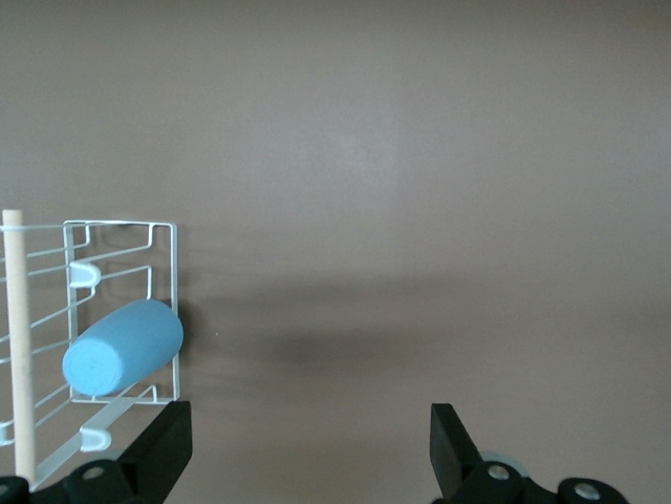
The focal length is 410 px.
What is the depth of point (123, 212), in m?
0.493
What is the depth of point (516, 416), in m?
0.521
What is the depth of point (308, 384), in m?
0.517
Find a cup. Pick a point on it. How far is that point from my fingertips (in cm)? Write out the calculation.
Where the fingertips would meet: at (313, 410), depth: about 16.4 cm
Cup: at (120, 347), depth: about 36.1 cm
Ahead = object depth - fingertip depth = 36.1 - 16.4 = 19.7 cm
Right of the fingertips: about -18.5 cm
Down from the fingertips: about 1.9 cm
Total distance = sqrt(ahead^2 + right^2 + down^2) = sqrt(19.7^2 + (-18.5)^2 + 1.9^2) = 27.1 cm
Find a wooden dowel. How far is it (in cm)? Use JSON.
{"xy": [16, 347], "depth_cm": 33.3}
